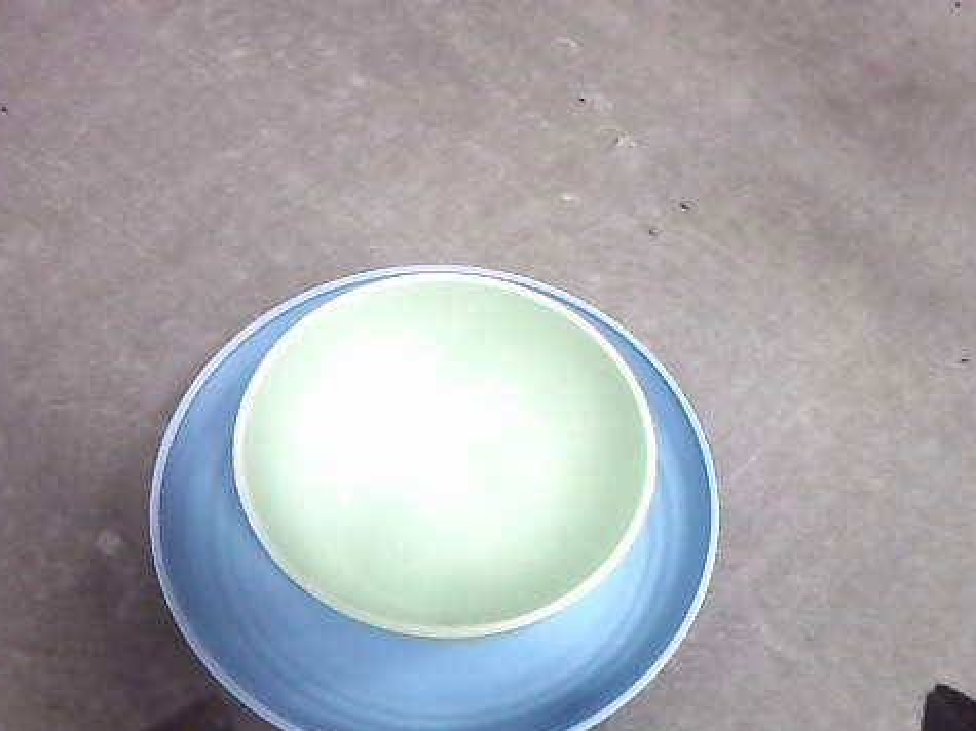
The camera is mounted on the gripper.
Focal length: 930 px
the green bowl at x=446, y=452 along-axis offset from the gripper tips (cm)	23
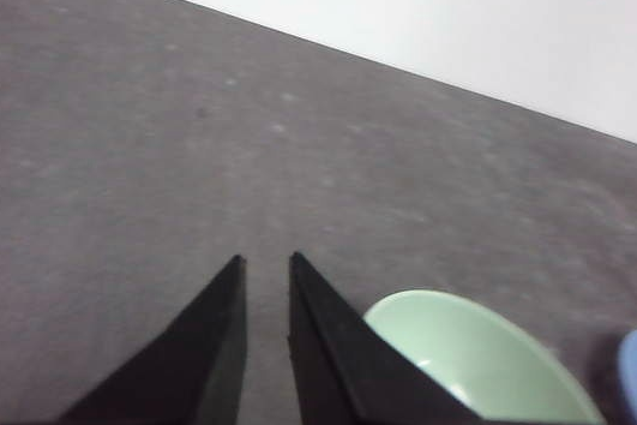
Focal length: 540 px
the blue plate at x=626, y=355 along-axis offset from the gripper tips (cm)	20
